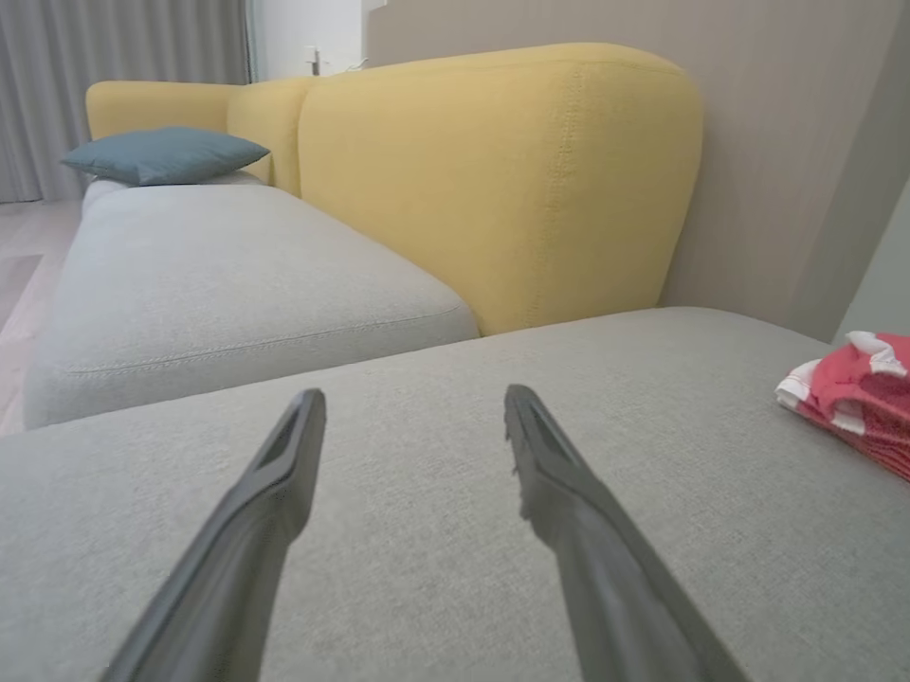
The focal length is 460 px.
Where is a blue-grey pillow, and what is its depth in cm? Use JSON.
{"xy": [170, 154], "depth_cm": 138.3}
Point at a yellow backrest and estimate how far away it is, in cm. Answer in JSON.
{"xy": [507, 159], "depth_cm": 62.5}
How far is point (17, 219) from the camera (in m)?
2.403
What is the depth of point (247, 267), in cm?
65.2
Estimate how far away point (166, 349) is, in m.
0.494
